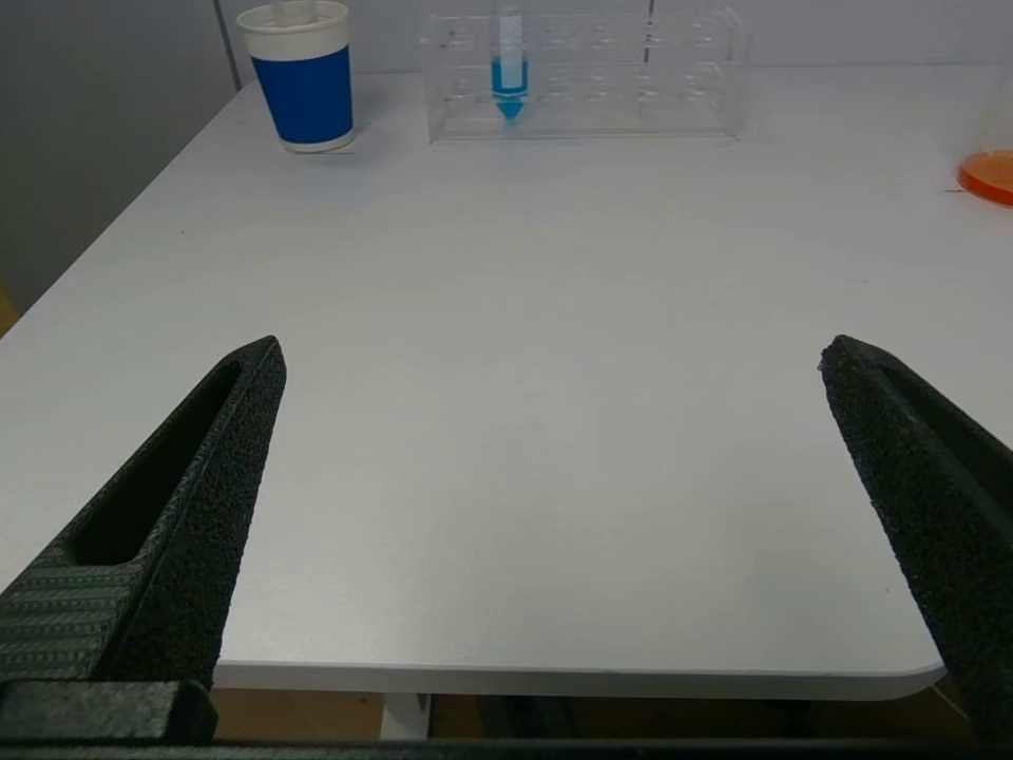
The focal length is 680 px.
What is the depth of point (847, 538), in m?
0.247
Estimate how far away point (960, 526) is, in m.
0.084
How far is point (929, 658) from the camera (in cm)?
21.1
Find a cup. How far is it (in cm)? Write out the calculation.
Location: (302, 64)
Edge pixels: (260, 82), (349, 73)
Span in pixels = √((349 − 260)² + (82 − 73)²) = 89 px
True span ≈ 6.5 cm
Depth = focal length × true span / span in pixels = 680 × 6.5 / 89 = 49.7 cm
